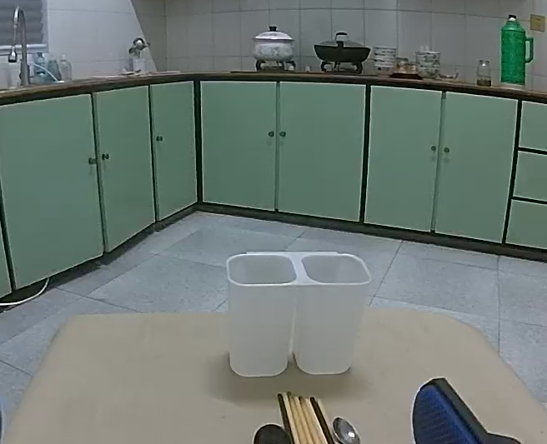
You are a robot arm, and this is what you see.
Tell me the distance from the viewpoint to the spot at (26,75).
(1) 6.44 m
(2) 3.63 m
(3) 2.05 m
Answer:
3
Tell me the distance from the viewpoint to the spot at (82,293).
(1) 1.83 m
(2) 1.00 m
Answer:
1
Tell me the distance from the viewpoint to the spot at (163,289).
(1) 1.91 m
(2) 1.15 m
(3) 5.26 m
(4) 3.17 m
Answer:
1
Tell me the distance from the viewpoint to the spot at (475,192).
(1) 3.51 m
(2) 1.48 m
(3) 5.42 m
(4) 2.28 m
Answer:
4
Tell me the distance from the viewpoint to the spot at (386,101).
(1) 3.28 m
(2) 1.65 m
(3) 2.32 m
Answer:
3
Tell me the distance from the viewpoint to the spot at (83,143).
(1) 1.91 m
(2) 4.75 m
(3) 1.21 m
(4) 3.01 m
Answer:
1
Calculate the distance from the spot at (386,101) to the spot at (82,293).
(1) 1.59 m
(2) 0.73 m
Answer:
1
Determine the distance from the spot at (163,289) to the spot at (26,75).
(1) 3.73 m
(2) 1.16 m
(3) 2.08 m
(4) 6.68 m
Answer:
2
